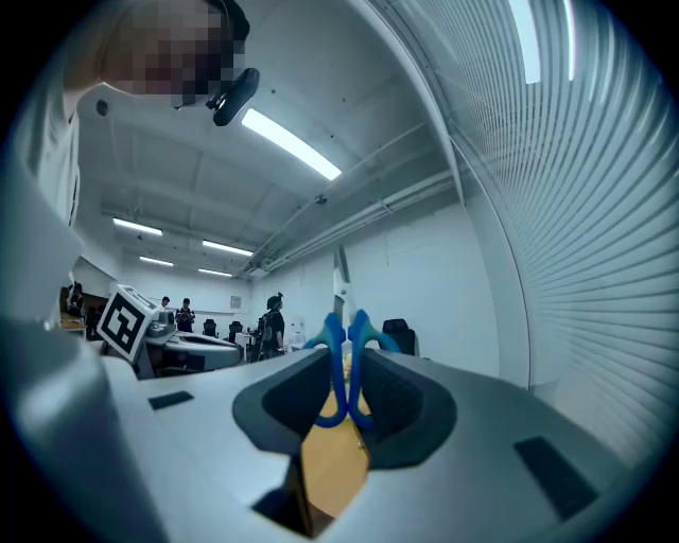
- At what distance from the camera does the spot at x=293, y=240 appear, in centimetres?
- Measured from the camera, the spot at x=293, y=240 is 434.7cm away.
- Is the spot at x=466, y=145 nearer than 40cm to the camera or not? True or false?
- False.
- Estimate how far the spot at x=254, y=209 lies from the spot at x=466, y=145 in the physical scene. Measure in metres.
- The distance separating the spot at x=466, y=145 and the spot at x=254, y=209 is roughly 3.950m.
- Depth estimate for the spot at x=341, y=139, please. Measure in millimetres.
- The spot at x=341, y=139 lies at roughly 2081mm from the camera.
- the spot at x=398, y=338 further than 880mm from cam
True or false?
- True.
